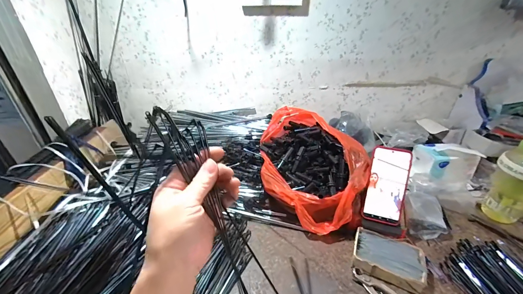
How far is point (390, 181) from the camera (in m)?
0.502
